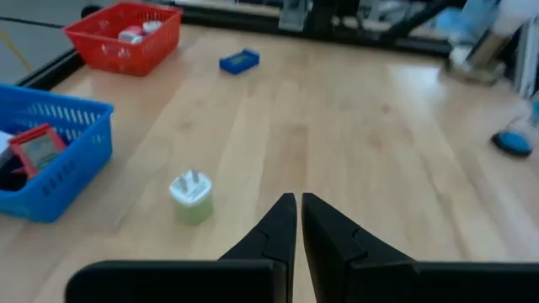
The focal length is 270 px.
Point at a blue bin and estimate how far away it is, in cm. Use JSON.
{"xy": [77, 116], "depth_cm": 26.4}
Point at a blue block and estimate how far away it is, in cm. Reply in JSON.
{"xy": [238, 62], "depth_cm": 43.2}
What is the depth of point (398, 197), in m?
0.28
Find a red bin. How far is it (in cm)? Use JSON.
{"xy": [111, 55], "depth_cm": 38.1}
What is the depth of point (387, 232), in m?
0.25
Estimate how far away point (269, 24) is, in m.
0.55
